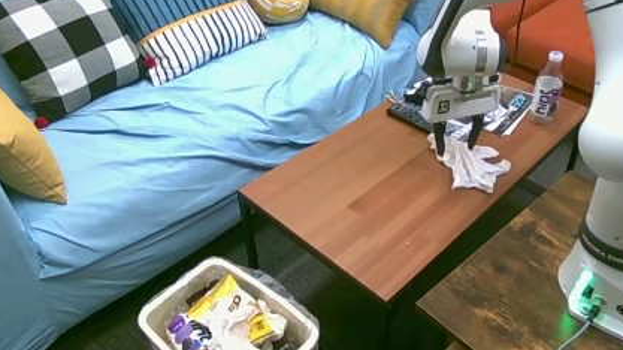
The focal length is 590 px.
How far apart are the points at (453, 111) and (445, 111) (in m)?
0.021
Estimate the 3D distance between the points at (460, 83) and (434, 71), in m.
0.141
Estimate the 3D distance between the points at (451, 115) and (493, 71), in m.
0.179
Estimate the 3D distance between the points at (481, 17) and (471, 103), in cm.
21.4
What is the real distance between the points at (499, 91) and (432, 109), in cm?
18.2
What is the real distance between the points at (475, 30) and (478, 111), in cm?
22.9
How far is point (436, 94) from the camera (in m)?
1.314
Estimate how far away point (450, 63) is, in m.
1.189
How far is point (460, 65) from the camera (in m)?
1.193
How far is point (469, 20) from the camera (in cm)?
125.3
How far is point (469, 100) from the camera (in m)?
1.362
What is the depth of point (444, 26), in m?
1.128
